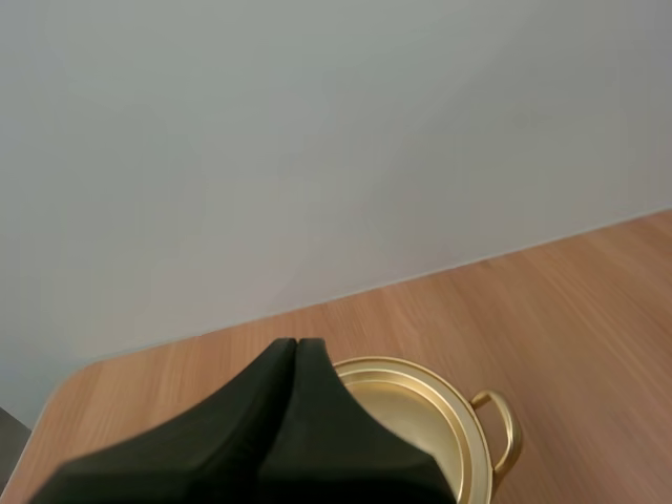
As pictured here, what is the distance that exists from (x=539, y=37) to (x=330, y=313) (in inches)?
13.75

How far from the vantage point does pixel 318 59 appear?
0.34 m

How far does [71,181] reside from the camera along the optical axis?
14.38 inches

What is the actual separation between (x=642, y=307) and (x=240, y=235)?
16.43 inches

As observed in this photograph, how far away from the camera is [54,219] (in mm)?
385

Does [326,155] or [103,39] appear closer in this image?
[103,39]

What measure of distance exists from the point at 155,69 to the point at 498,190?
35.6cm

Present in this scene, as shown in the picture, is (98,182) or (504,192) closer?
(98,182)

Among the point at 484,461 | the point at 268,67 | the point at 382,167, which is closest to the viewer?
the point at 484,461

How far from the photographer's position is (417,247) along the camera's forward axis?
1.581 ft

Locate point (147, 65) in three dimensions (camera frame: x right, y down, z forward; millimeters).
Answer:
(-155, -147, 319)

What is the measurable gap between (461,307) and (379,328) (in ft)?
0.31

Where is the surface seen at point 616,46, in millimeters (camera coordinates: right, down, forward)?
(255, -191, 378)

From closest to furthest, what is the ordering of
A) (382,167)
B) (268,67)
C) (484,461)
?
(484,461) → (268,67) → (382,167)

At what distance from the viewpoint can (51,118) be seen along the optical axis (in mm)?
331

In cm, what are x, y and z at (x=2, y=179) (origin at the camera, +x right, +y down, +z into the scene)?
(-29.8, -6.3, 35.4)

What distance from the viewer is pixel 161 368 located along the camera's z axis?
1.576 ft

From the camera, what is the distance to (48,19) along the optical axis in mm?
291

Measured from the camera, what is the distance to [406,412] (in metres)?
0.32

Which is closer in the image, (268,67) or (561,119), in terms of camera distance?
(268,67)

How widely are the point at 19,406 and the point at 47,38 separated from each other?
0.47 m

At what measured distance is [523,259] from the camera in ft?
1.61

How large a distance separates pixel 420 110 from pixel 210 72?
0.19 m
